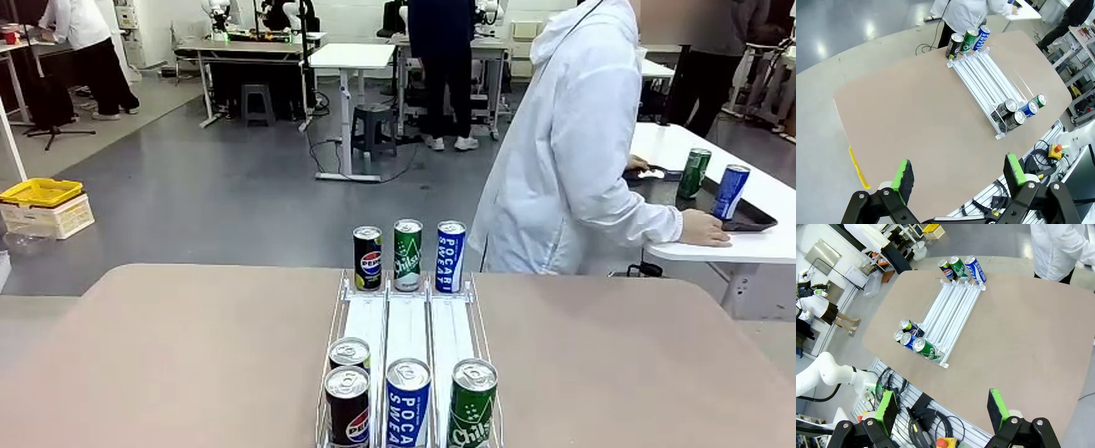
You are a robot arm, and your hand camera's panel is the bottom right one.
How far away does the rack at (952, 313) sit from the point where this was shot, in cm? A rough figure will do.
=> 73 cm.
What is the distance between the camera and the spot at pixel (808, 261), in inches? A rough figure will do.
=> 111 in.
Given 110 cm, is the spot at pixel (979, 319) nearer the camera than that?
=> Yes.
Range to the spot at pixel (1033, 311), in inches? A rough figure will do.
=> 21 in.
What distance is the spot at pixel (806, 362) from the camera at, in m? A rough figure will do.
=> 3.32 m.
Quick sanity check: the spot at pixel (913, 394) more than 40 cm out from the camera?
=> Yes.
